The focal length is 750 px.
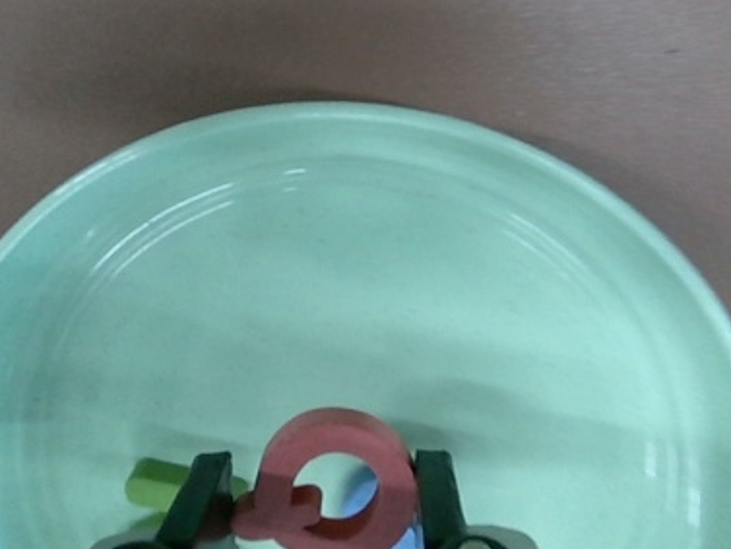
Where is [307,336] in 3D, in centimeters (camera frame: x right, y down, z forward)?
(-1.4, 1.5, 18.6)

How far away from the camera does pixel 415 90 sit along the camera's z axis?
0.552 ft

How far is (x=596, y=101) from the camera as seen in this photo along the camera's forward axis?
16.6 centimetres

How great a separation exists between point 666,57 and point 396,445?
10.2cm

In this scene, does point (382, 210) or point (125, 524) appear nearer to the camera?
point (382, 210)

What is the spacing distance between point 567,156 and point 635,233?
30 millimetres

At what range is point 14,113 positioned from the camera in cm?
17.6

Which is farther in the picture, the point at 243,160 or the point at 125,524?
the point at 125,524

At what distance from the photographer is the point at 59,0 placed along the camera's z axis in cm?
16.7

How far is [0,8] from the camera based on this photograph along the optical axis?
0.551 ft

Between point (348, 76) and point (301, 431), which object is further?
point (348, 76)

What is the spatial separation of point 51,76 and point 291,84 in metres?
0.057

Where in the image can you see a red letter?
(324,476)

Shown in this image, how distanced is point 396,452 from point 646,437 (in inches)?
2.85

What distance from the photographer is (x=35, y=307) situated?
177mm

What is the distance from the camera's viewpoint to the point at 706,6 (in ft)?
0.519

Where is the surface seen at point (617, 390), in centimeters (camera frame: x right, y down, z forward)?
(6.1, 2.8, 18.2)

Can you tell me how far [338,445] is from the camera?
0.485ft
